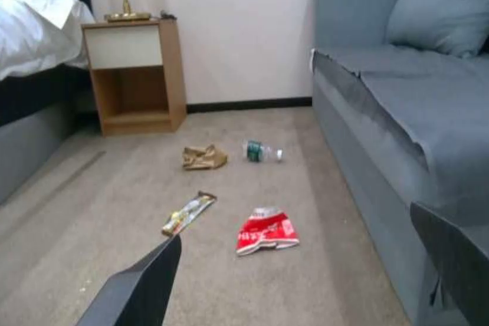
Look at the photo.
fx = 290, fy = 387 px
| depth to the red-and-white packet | 76 cm |
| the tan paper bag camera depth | 116 cm |
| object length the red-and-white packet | 15 cm |
